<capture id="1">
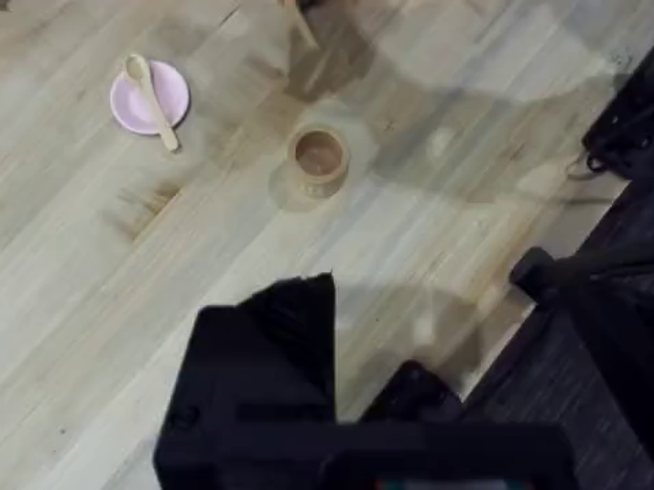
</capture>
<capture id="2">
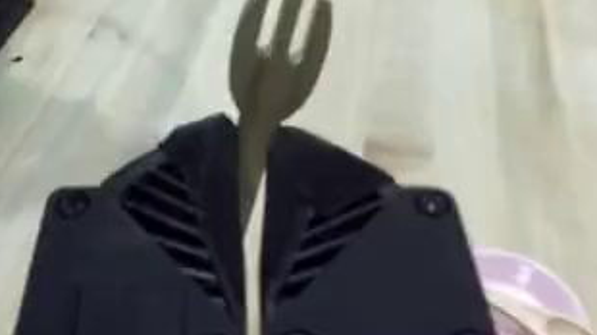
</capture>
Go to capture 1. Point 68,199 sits 50.4 cm from the camera.
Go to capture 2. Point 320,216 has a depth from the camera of 16.2 cm.
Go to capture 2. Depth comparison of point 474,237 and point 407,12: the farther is point 407,12.
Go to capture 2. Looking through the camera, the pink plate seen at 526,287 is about 40.3 cm away.
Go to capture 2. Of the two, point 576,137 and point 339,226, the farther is point 576,137.
